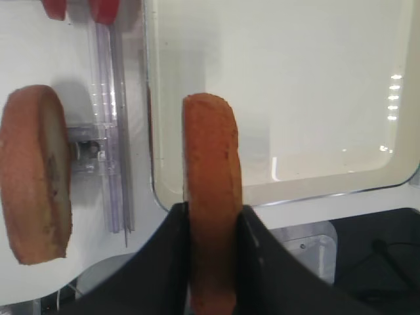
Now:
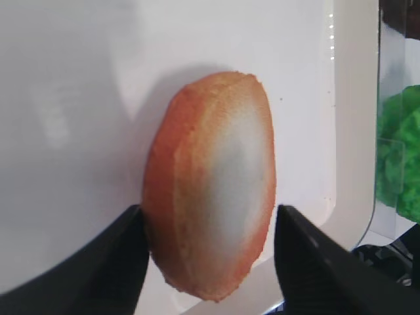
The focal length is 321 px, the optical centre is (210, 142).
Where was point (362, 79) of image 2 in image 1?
out of view
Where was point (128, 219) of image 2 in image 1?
on the gripper
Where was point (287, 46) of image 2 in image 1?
[370, 25]
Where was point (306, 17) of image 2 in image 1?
[386, 10]
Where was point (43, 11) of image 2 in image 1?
out of view
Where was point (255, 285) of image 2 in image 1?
[320, 184]
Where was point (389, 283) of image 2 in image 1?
on the gripper
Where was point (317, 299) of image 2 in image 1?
on the gripper
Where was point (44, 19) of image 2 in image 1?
out of view
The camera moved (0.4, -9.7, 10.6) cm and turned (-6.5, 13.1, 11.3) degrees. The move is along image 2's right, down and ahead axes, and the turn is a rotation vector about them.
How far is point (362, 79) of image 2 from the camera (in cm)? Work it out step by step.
Same point in image 1: out of view, so can't triangulate
Estimated depth ≈ 19.5 cm
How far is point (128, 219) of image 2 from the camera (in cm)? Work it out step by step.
Same point in image 1: it moves with the camera, so can't triangulate
Estimated depth ≈ 10.1 cm
